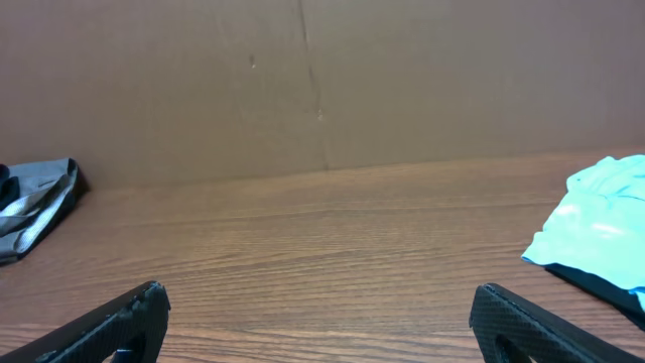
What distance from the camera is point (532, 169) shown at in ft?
1.69

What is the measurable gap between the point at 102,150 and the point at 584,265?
84.1cm

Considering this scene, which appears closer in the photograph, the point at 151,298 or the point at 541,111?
the point at 151,298

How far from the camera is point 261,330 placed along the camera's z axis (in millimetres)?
322

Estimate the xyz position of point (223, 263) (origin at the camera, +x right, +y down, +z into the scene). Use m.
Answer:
(-0.127, 0.110, 0.430)

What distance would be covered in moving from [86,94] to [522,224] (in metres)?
0.79

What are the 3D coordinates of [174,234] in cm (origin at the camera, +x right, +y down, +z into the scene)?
(-23.1, 8.7, 52.1)

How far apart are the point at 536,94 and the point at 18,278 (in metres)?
0.85

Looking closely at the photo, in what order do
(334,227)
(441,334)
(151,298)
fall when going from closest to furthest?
1. (151,298)
2. (441,334)
3. (334,227)

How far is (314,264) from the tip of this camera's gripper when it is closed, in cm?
31.0

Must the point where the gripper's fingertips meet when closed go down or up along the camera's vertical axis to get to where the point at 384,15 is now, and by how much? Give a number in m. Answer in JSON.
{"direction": "up", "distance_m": 0.295}

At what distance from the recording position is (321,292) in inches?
13.92

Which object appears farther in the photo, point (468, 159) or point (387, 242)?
point (468, 159)

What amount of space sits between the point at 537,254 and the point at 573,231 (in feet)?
0.18

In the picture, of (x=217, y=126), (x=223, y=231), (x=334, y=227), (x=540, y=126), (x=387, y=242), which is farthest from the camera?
(x=217, y=126)

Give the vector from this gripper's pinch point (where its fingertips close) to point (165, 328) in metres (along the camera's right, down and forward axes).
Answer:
(-0.045, 0.009, 0.001)

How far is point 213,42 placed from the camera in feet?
1.86

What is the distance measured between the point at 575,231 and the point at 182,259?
485 mm

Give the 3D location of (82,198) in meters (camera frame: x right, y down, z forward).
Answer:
(-0.541, 0.041, 0.738)

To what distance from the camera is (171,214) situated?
0.59 metres

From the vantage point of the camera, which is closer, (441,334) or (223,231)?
(441,334)

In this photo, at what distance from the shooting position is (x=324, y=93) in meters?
0.58

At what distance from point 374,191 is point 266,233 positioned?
18.9 cm

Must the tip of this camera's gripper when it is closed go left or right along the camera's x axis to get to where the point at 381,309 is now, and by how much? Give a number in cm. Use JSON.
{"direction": "right", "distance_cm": 6.1}

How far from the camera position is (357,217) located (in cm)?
47.8

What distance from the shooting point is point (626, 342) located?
0.25 m

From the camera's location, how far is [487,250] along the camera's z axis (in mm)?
369
